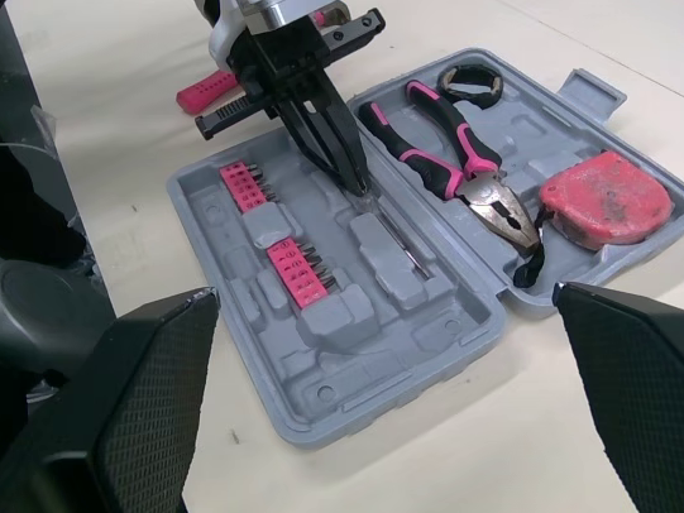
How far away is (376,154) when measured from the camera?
309 millimetres

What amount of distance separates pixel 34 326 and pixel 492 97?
36.5cm

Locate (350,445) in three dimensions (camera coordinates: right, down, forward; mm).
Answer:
(3, 85, 223)

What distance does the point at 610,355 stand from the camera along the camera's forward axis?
8.3cm

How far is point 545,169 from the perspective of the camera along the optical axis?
0.945 ft

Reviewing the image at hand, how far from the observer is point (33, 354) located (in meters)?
0.358

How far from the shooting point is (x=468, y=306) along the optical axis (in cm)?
24.5

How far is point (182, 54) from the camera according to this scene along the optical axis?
0.444 metres

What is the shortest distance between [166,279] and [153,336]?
0.231m

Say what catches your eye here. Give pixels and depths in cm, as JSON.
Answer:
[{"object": "black tape roll", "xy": [469, 80], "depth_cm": 35.8}]

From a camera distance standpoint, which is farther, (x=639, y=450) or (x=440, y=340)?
(x=440, y=340)

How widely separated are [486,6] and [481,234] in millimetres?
279

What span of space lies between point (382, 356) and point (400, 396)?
0.078 feet

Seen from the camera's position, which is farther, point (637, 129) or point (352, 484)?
point (637, 129)

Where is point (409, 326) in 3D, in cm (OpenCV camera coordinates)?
(3.2, 3.4, 24.3)

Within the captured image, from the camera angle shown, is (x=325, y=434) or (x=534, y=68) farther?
(x=534, y=68)

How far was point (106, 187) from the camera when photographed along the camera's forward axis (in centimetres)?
34.8

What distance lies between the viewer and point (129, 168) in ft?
1.172
